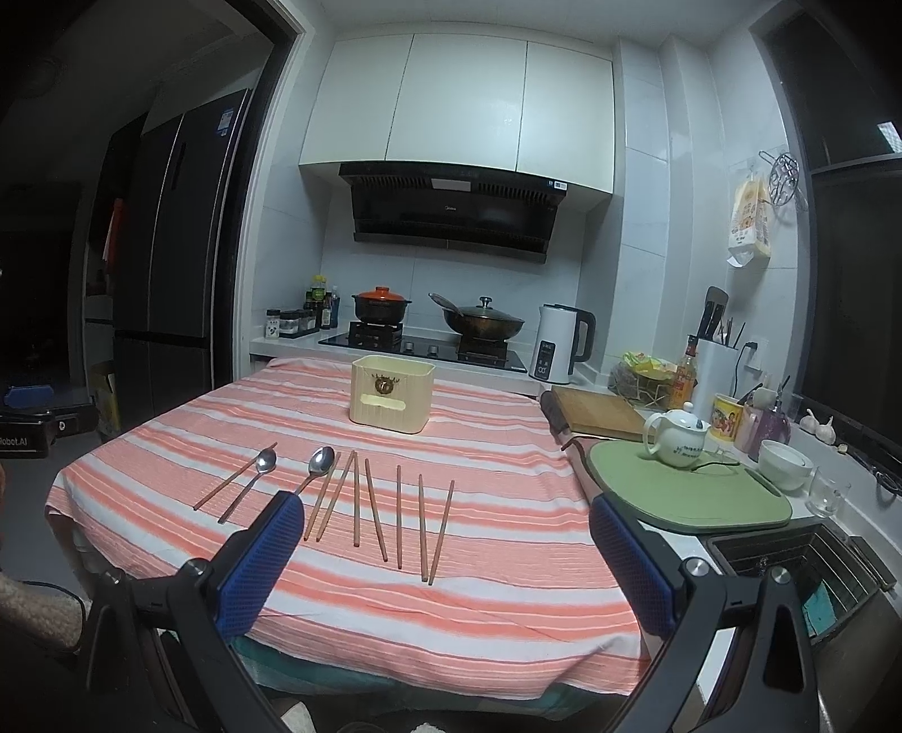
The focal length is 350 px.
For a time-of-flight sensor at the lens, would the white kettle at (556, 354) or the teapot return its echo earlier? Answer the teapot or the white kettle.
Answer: The teapot.
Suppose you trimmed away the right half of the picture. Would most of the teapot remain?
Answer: No.
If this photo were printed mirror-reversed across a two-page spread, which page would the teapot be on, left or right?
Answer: Left.
